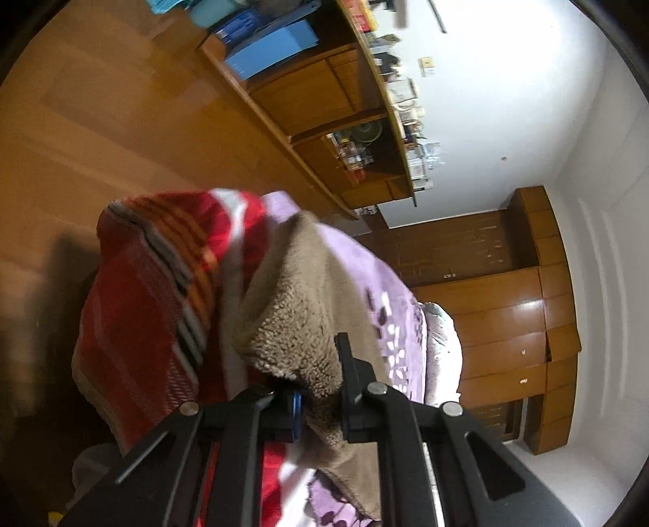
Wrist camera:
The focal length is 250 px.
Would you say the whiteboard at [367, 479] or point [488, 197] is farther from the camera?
can't see any whiteboard

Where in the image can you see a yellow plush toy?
not in frame

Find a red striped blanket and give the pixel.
[154, 308]

